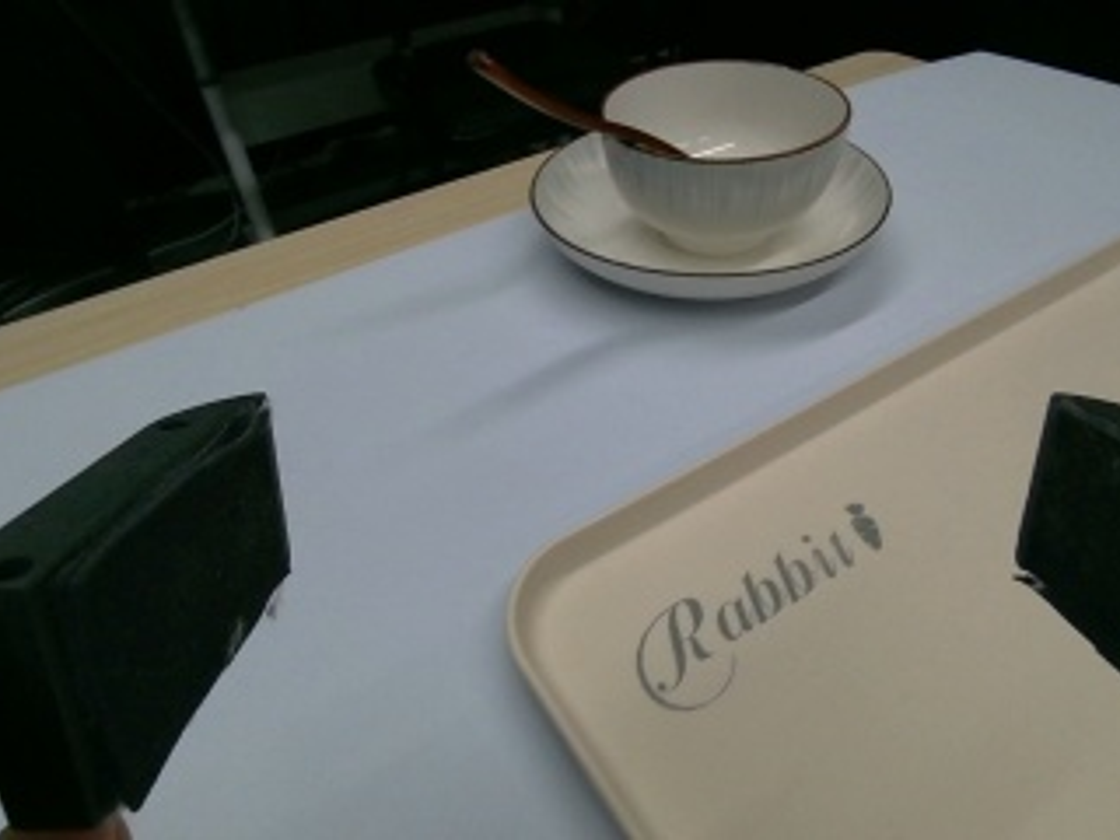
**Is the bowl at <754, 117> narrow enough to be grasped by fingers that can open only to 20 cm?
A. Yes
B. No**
A. Yes

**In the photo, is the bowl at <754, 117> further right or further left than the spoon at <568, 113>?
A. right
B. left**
A. right

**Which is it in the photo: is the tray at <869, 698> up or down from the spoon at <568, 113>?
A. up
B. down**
B. down

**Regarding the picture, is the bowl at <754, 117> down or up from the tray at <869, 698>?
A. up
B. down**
A. up

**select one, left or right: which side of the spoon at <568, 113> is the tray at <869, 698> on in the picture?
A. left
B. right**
B. right

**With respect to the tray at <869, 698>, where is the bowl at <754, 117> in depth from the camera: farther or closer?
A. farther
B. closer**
A. farther

